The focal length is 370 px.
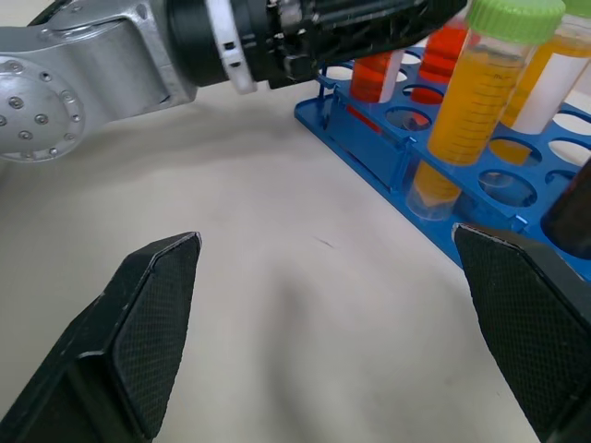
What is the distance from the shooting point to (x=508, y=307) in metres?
0.076

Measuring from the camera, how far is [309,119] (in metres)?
0.267

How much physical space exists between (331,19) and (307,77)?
0.032m

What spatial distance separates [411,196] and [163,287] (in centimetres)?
16.7

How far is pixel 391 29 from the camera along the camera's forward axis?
0.169 metres

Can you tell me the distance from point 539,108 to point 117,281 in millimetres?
227

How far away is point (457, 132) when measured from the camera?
171mm

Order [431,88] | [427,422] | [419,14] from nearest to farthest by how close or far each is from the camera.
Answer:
[427,422]
[419,14]
[431,88]

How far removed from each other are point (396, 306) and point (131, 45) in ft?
0.578

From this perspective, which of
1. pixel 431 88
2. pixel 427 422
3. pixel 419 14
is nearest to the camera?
pixel 427 422

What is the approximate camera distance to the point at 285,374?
0.146m

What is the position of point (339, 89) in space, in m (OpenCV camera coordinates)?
(0.030, -0.082, 0.228)

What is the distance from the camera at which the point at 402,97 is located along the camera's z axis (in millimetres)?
228

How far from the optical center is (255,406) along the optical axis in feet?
0.448

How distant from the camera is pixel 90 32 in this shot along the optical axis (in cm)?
16.2

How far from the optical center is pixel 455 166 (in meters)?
0.181

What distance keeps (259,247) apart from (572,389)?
14.5 centimetres

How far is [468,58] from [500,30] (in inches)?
0.59

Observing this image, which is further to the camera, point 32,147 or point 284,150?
point 284,150

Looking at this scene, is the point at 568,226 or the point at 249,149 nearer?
the point at 568,226

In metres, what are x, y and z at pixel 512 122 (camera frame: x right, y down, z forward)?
(0.127, -0.056, 0.209)

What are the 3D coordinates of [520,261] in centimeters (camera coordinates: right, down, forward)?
(4.6, 0.9, 7.3)

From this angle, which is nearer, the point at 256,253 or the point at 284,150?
the point at 256,253
